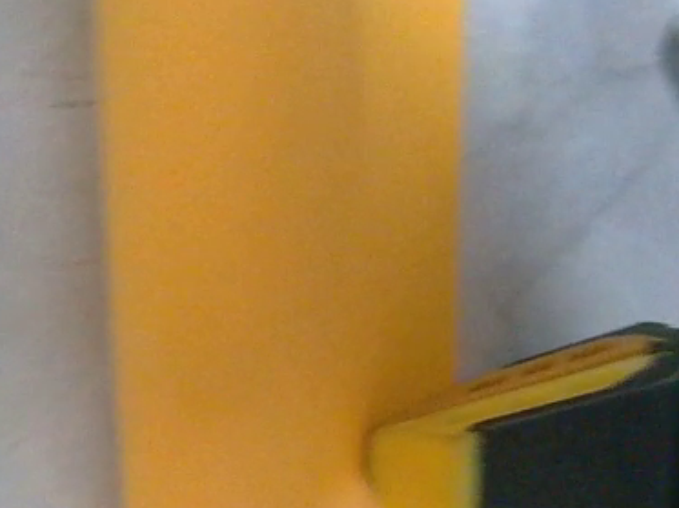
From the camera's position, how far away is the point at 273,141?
14.4 centimetres

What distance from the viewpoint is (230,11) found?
137 millimetres

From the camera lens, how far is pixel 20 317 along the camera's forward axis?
12.0cm

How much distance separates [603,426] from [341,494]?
6.4 centimetres

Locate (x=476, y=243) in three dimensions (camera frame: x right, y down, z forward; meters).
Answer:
(0.033, -0.002, 0.176)

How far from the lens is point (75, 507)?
0.418 feet

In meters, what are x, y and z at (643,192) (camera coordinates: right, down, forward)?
(0.085, -0.017, 0.209)

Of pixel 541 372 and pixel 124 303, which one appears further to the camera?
pixel 541 372

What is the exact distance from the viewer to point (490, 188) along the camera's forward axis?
17.7 cm

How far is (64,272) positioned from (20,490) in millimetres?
40

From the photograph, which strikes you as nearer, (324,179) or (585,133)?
(324,179)

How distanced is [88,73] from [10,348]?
0.162 ft

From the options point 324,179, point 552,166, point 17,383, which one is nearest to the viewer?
point 17,383

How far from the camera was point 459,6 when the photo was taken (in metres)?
0.167

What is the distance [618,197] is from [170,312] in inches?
5.17

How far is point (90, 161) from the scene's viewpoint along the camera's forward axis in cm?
12.5

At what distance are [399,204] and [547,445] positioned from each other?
6.3cm

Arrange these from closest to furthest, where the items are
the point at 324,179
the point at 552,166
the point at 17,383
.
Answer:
the point at 17,383
the point at 324,179
the point at 552,166

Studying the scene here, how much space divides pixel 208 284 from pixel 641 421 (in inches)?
3.18

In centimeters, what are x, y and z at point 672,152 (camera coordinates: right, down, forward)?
(9.5, -2.9, 21.4)

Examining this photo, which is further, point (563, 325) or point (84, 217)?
point (563, 325)

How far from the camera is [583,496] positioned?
4.78 inches

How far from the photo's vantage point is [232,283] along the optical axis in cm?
14.1
